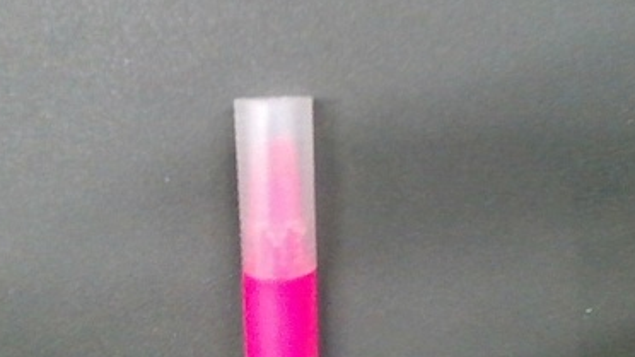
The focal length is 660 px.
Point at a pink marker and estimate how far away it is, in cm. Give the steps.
Position in the image: (279, 352)
Opposite edges: (243, 345), (320, 343)
Size in the image = √((320 - 243)² + (345 - 343)²) = 77 px
Physical size ≈ 1.6 cm
Distance = focal length × physical size / size in the image = 660 × 1.6 / 77 = 13.7 cm
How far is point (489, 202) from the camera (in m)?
0.139
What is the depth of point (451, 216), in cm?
13.9
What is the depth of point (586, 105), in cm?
13.5
